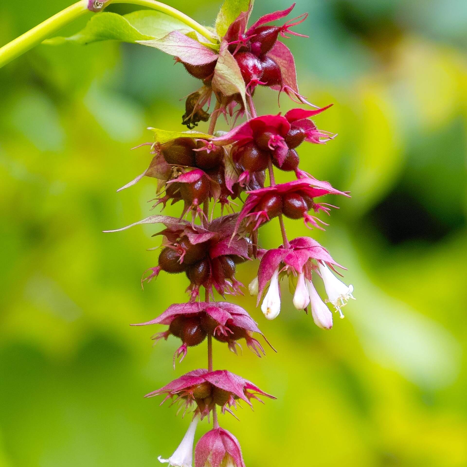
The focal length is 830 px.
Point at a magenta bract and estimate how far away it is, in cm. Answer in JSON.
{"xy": [210, 390], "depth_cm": 26.5}
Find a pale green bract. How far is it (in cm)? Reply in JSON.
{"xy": [126, 28], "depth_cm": 28.9}
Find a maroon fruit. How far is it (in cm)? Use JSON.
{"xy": [249, 67], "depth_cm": 26.3}
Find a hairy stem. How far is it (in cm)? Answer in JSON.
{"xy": [280, 216], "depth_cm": 25.2}
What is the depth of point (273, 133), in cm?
24.9
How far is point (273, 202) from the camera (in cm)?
24.8
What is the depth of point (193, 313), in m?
0.266
